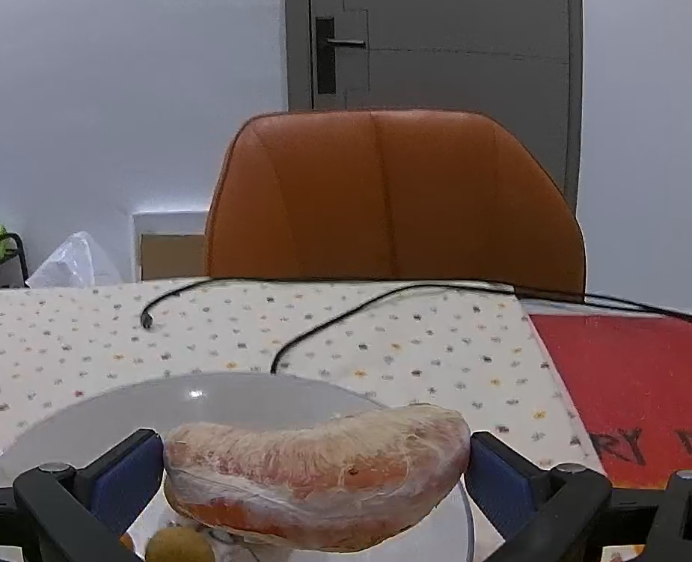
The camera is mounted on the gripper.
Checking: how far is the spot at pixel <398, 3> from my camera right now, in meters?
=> I'd estimate 1.478 m.
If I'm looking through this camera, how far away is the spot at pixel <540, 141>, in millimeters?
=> Close to 1585 mm.
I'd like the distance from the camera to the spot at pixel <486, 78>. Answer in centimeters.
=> 153.5 cm.
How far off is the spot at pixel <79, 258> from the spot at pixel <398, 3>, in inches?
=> Best guess: 47.7 in.
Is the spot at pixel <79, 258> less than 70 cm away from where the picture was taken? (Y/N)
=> N
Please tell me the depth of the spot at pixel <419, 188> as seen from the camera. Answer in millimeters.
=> Approximately 688 mm.
